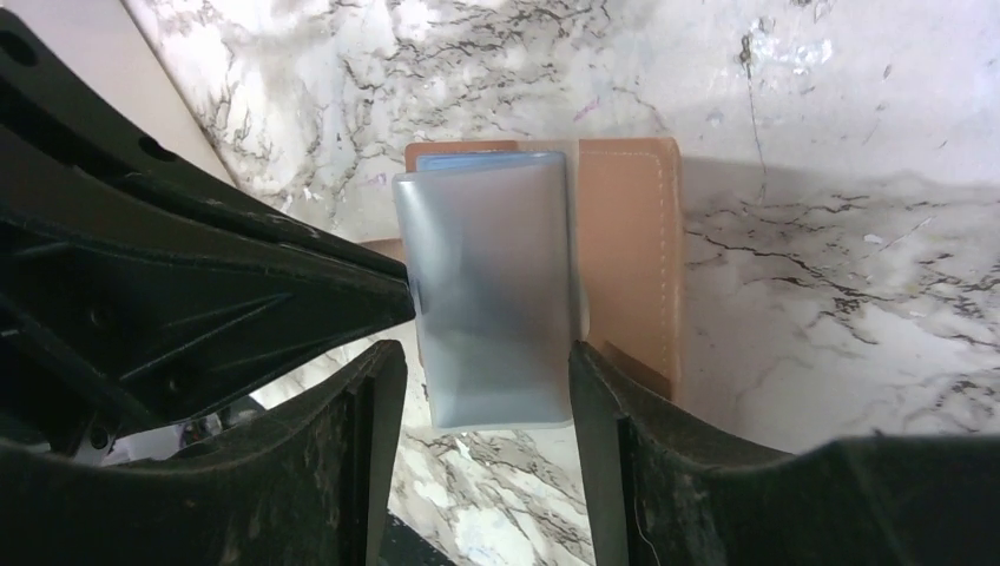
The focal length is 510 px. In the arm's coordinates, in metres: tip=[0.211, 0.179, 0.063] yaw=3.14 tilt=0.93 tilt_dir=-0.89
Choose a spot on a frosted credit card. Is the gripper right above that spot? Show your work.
Frosted credit card: at (489, 294)
Spot straight below the gripper: (538, 330)
Gap right in the picture ≈ -0.013 m
Gap up in the picture ≈ 0.012 m
Picture right, in the arm's axes = (cos(yaw), sin(yaw)) = (cos(3.14), sin(3.14)) = (-1.000, 0.002)
Picture up, in the arm's axes = (-sin(yaw), cos(yaw)) = (-0.002, -1.000)
Move = gap right × picture right + gap up × picture up = -0.013 × (-1.000, 0.002) + 0.012 × (-0.002, -1.000) = (0.013, -0.012) m
Goal = tip + move = (0.211, 0.179) + (0.013, -0.012) = (0.224, 0.167) m
Distance to move = √(0.013² + (-0.012)²) = 0.018 m
Lined up (within 0.02 m)? 0.018 < 0.02, so yes
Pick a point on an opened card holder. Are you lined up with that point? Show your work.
Opened card holder: at (625, 248)
Spot straight below the gripper: (538, 330)
Gap right in the picture ≈ 0.036 m
Gap up in the picture ≈ 0.031 m
Picture right, in the arm's axes = (cos(yaw), sin(yaw)) = (cos(3.14), sin(3.14)) = (-1.000, 0.002)
Picture up, in the arm's axes = (-sin(yaw), cos(yaw)) = (-0.002, -1.000)
Move = gap right × picture right + gap up × picture up = 0.036 × (-1.000, 0.002) + 0.031 × (-0.002, -1.000) = (-0.036, -0.031) m
Goal = tip + move = (0.211, 0.179) + (-0.036, -0.031) = (0.175, 0.148) m
Distance to move = √((-0.036)² + (-0.031)²) = 0.048 m
Lined up (within 0.02 m)? 0.048 ≥ 0.02, so no
